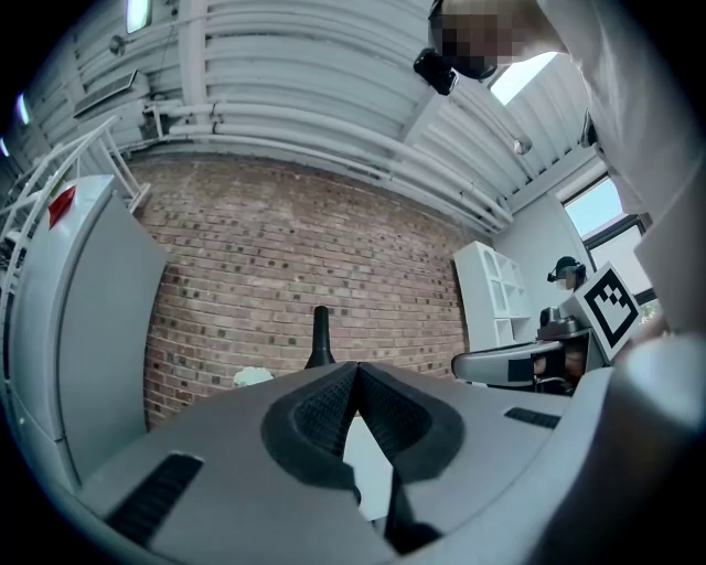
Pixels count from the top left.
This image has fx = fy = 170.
**closer one? the spot at pixel (308, 140) / the spot at pixel (441, 288)**
The spot at pixel (308, 140)

**Is the spot at pixel (274, 185) less than 50 cm away from where the picture was taken? Return a boolean.**
False

**In the actual world, the spot at pixel (423, 341) is how far from the spot at pixel (274, 185), in cm?**
154.2 cm

**Where along the depth axis is the spot at pixel (248, 199), counting from the camera, in cm?**
94.6 cm

**Need depth of the spot at pixel (292, 196) from the camera. In cm, please.**
107.6 cm

**How far is the spot at pixel (441, 288) away from the spot at pixel (402, 150), in cm?**
117.6 cm

